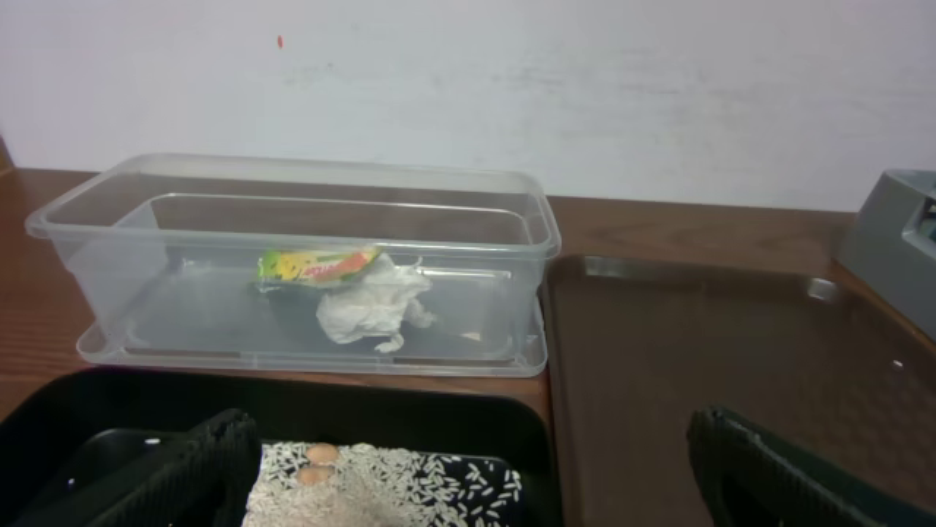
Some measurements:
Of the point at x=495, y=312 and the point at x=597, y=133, the point at x=597, y=133 is higher.
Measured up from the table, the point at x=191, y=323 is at 2.4cm.
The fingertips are 16.1cm off the table.
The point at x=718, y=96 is 13.5cm above the table.
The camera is 23.9cm above the table.
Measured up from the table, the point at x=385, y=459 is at 0.0cm.
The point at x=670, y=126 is 9.7cm above the table.
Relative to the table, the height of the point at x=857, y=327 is 0.0cm.
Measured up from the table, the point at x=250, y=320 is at 3.1cm.
